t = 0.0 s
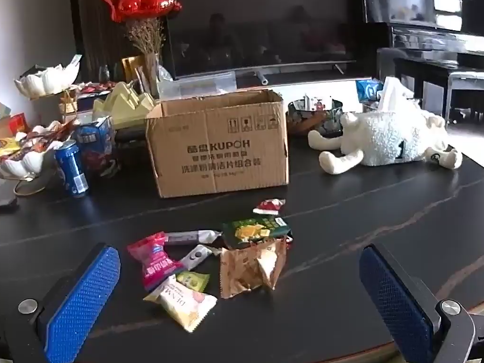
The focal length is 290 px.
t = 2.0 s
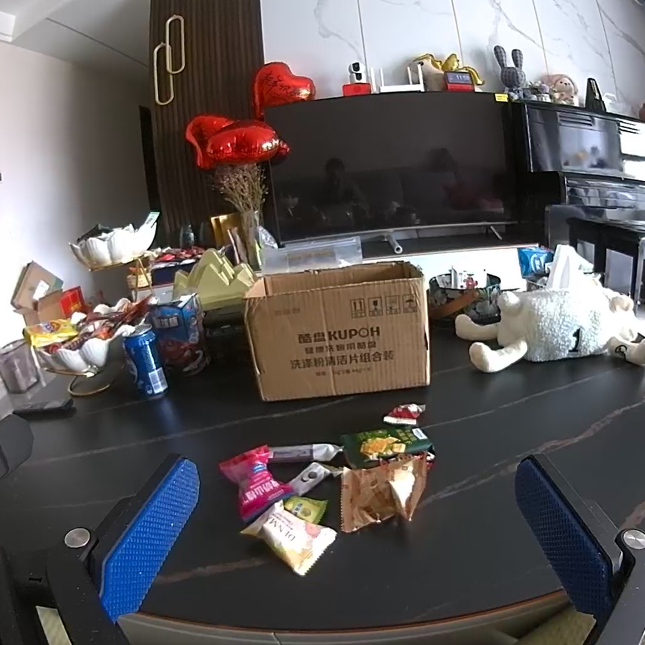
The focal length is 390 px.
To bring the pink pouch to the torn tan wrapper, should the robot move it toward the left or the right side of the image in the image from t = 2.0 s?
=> right
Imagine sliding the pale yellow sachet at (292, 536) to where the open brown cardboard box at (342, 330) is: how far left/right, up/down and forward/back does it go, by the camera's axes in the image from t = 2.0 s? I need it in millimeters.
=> right: 36, then up: 176, then forward: 192
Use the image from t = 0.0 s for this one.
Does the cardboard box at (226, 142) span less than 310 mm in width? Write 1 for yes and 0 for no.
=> 1
